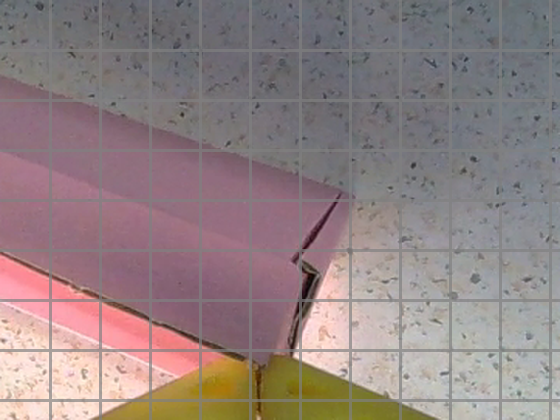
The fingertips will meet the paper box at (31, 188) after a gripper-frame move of 1.8 inches to the left, 0.5 inches up and 1.6 inches forward.
